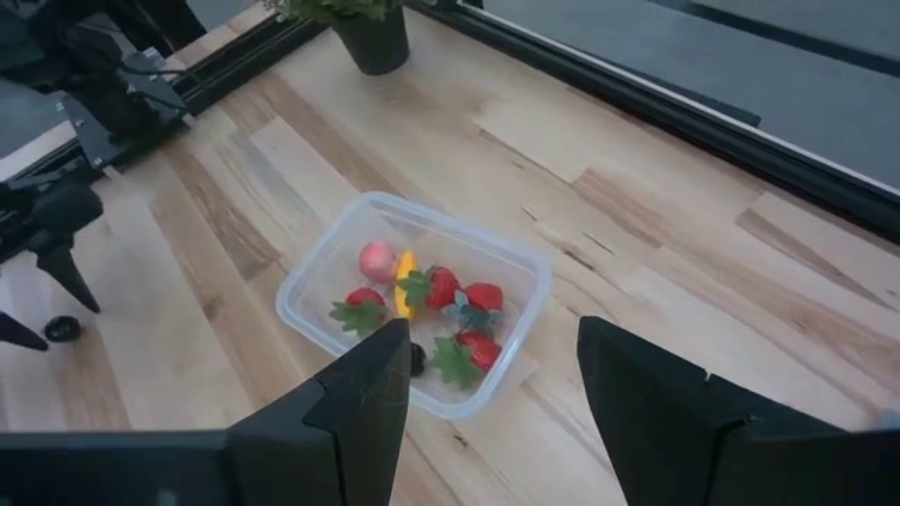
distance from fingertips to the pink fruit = 0.26m.
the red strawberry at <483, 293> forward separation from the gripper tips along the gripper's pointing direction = 0.20m.
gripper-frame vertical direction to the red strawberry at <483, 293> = Down.
